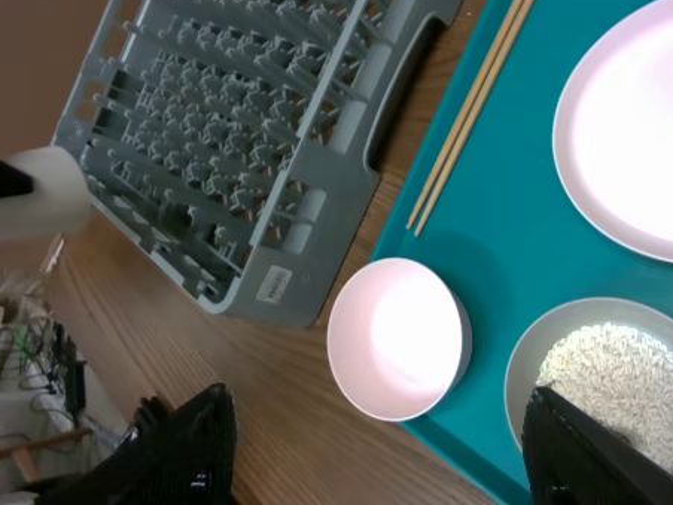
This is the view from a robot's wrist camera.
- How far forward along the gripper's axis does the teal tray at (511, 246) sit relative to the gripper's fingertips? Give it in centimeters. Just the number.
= 26.5
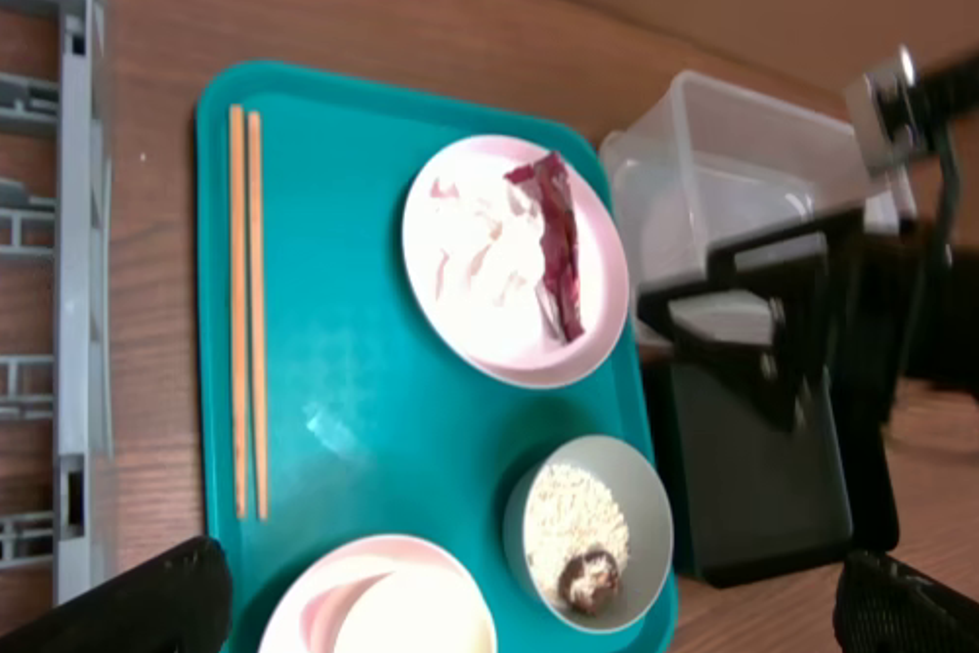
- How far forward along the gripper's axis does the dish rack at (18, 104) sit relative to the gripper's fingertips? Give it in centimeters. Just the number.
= 26.0
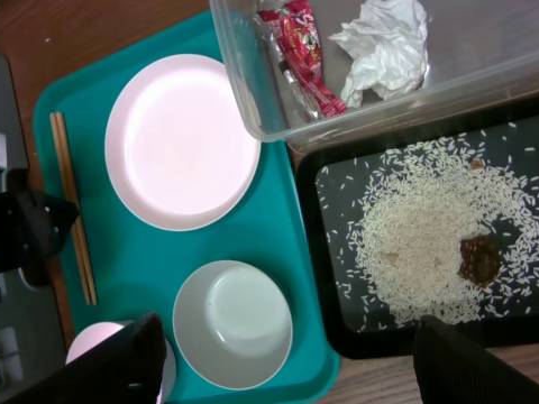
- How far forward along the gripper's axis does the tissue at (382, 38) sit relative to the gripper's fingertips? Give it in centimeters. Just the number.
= 25.6
